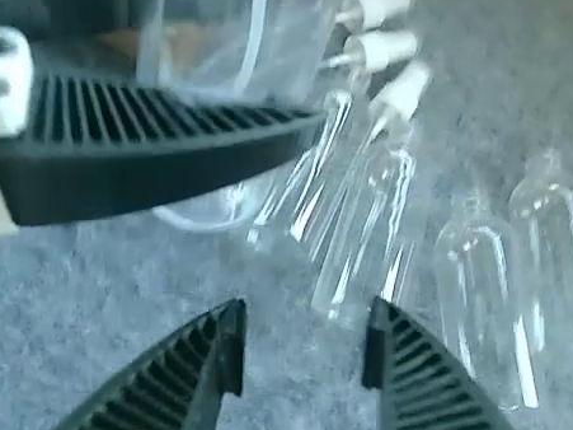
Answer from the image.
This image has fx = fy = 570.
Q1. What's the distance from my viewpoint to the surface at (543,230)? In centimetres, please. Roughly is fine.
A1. 31cm

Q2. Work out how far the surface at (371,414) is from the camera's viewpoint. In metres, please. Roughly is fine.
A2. 0.26m

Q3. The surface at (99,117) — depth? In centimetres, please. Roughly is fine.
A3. 10cm

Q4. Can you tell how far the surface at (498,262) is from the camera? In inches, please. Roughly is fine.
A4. 12in

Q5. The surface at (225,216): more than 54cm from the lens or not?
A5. No

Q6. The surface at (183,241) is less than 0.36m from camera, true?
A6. Yes

